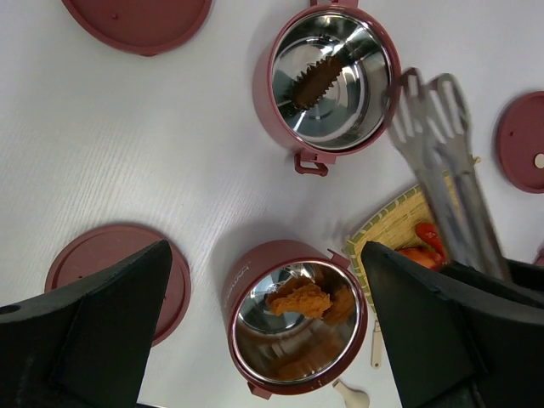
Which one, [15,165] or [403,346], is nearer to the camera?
[403,346]

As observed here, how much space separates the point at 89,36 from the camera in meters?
0.316

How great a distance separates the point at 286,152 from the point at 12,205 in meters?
0.286

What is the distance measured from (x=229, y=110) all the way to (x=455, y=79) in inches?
11.88

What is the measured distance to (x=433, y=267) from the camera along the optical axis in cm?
42.6

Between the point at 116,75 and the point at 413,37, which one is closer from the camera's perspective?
the point at 116,75

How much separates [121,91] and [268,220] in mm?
208

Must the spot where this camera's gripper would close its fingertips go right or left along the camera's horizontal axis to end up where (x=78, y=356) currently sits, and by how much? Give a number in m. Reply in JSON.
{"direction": "left", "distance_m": 0.045}

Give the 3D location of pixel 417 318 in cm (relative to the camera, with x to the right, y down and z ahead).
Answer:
(4.3, 3.3, 9.8)

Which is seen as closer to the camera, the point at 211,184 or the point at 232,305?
the point at 232,305

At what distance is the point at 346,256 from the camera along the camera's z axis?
43.2cm

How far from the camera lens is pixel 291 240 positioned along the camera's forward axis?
377 mm

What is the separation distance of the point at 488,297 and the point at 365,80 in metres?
0.340

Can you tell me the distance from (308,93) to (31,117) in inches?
10.80

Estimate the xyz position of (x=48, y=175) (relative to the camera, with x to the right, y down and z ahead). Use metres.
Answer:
(-0.223, -0.031, 0.325)

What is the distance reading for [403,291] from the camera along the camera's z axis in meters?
0.108

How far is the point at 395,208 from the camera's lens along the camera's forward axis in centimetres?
42.9

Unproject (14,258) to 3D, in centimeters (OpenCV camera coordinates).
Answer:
(-25.9, 5.2, 32.9)

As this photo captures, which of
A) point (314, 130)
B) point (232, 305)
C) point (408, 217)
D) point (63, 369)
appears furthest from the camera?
point (408, 217)

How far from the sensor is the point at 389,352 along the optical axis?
121 mm

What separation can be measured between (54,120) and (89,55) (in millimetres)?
71

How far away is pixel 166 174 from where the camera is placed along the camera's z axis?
1.167 feet

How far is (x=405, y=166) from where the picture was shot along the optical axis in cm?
43.2

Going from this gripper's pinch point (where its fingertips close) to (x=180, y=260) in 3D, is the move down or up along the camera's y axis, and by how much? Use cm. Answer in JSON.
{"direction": "down", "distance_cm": 4.0}

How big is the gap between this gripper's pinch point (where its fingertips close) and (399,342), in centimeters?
6.4

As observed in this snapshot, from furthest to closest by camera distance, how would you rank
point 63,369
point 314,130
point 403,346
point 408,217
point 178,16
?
point 408,217 → point 314,130 → point 178,16 → point 403,346 → point 63,369

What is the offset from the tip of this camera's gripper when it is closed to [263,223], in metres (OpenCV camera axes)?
(-0.009, 0.000, 0.244)
